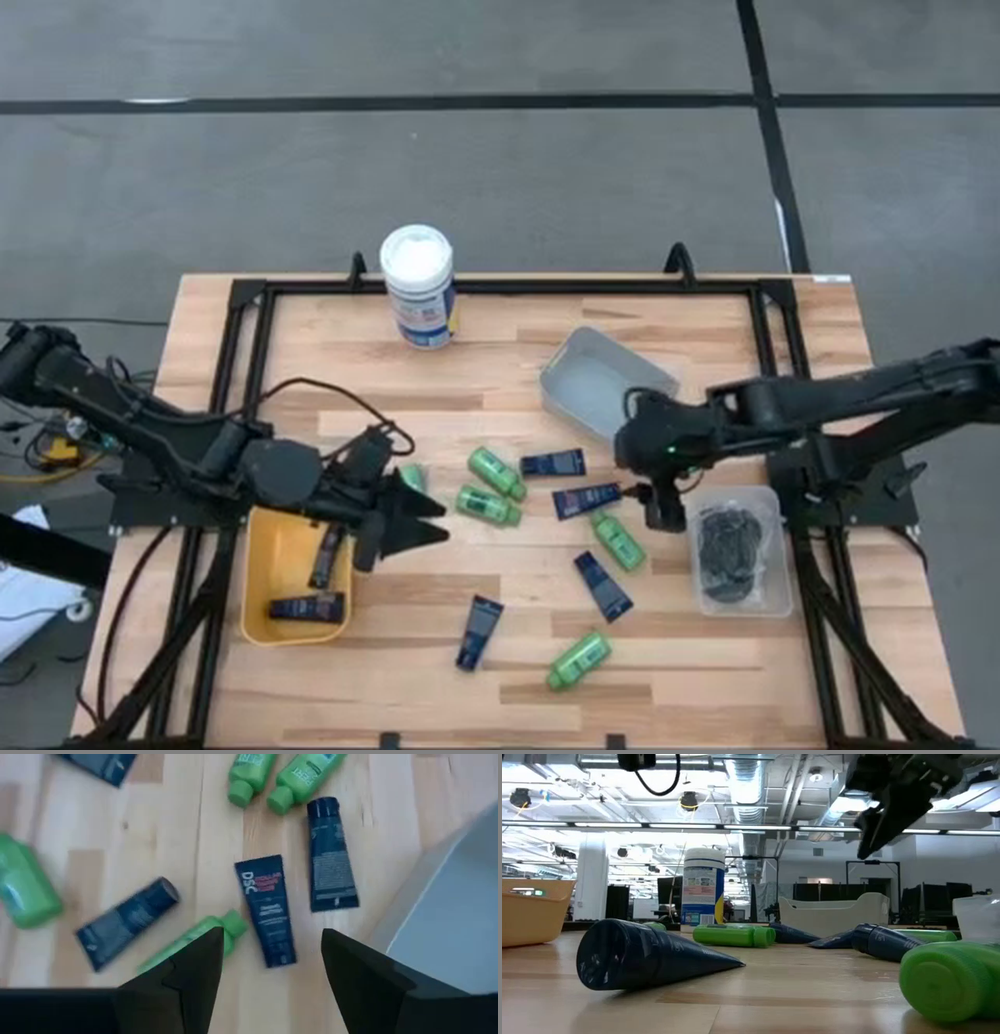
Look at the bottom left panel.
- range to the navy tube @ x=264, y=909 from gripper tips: 11.1 cm
